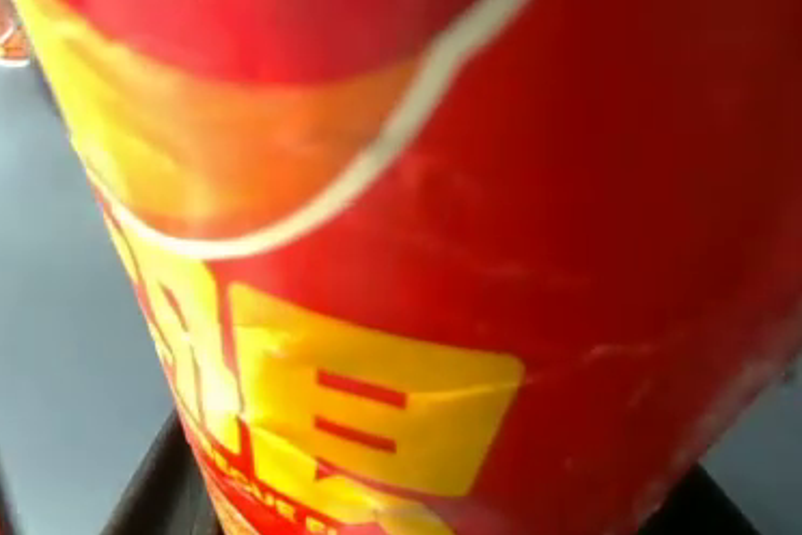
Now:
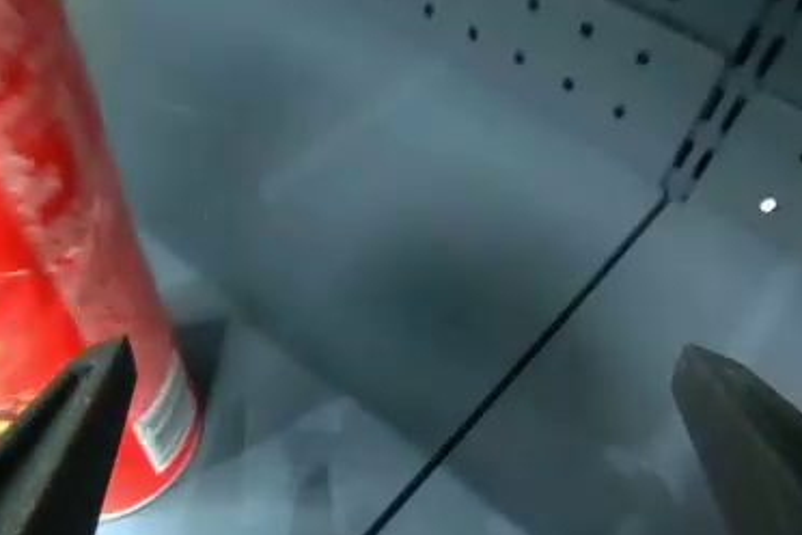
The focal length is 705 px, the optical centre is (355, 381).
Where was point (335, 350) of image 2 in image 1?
out of view
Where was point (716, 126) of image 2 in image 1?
out of view
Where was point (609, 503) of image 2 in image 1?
out of view
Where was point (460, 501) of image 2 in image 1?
out of view
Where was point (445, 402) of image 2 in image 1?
out of view
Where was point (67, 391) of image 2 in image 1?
on the gripper
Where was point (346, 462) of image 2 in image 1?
out of view
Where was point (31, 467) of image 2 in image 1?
on the gripper
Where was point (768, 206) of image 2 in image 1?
out of view
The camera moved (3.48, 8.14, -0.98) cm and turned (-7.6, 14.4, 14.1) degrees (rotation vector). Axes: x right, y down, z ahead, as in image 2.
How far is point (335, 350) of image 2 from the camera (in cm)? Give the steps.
Match in image 1: out of view, so can't triangulate
Depth by eye ≈ 26.8 cm
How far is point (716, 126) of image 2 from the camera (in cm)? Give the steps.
Match in image 1: out of view, so can't triangulate
Depth by eye ≈ 27.9 cm
